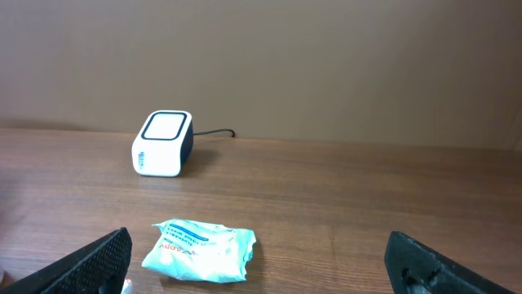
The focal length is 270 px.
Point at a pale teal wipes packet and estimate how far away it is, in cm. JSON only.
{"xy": [201, 251], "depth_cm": 28.7}
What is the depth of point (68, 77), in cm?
62.1
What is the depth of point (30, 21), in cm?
57.1
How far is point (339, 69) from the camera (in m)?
0.55
